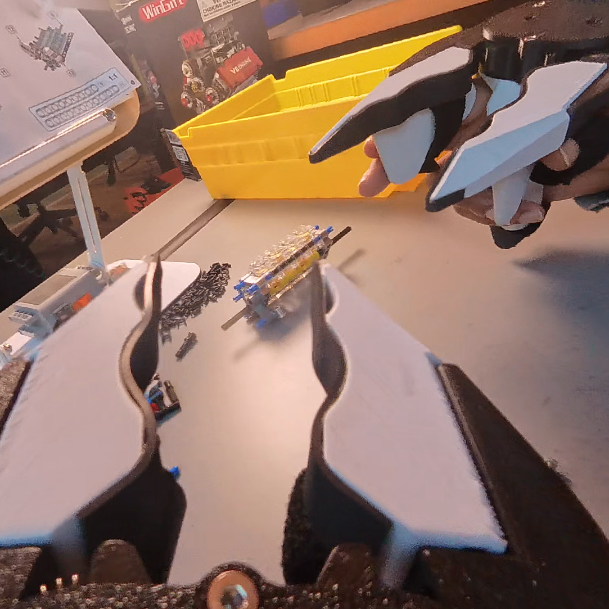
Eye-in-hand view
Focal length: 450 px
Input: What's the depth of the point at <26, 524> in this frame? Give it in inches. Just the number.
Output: 2.3
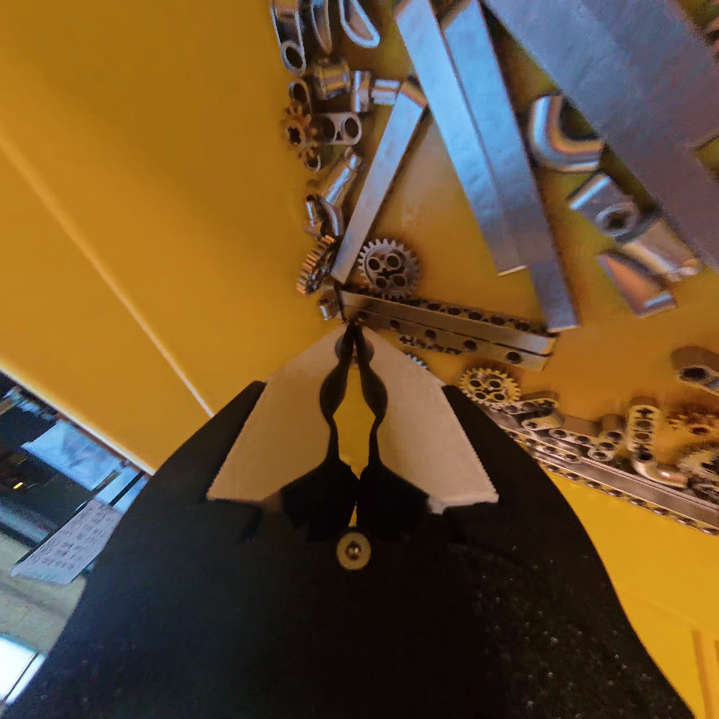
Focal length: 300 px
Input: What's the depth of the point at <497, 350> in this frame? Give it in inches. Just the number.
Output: 4.5
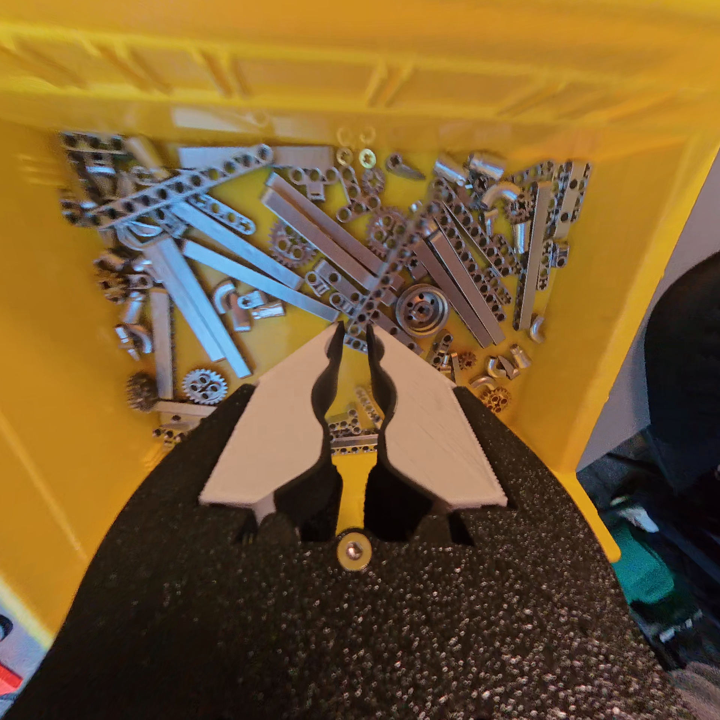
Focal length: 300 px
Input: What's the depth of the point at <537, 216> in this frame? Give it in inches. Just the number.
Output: 6.7
